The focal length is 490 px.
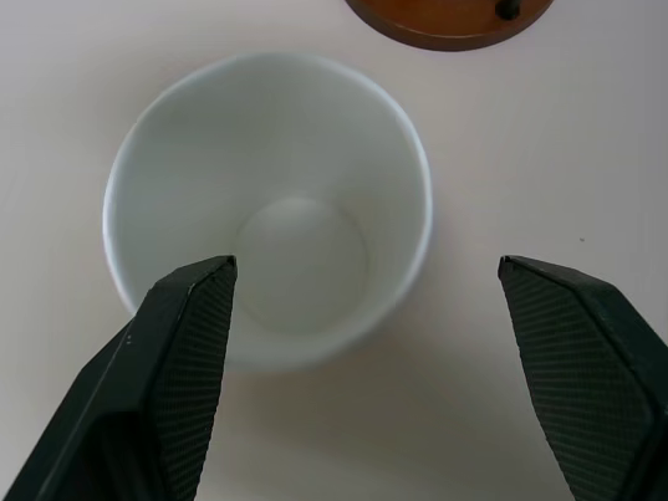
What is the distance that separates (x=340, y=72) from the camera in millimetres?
123

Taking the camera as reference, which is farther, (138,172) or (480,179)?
(480,179)

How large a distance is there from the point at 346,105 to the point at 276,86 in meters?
0.020

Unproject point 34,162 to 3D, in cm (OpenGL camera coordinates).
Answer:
(-13.2, 3.9, -20.9)

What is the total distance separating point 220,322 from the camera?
9.1cm

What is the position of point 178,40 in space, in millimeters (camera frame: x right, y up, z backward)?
(-71, 96, -217)

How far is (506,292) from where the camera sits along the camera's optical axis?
0.106m

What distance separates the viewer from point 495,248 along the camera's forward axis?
192 mm

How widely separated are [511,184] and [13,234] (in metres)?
0.210

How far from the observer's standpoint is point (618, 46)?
208mm

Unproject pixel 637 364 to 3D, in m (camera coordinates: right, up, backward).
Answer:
(0.039, -0.015, -0.064)

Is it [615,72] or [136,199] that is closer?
[136,199]

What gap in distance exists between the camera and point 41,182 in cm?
20.7

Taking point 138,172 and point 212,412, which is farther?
point 138,172

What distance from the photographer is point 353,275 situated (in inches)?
7.53

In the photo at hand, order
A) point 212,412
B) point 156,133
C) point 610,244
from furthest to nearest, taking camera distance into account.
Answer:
point 610,244, point 156,133, point 212,412

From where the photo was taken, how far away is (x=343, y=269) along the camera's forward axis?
0.632 feet

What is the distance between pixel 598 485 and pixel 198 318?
0.207ft

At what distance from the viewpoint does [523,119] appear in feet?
0.669

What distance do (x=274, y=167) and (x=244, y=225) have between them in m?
0.034

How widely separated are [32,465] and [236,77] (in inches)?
3.97

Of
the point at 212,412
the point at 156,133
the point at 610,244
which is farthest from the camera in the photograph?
the point at 610,244

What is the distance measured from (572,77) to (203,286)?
0.192m
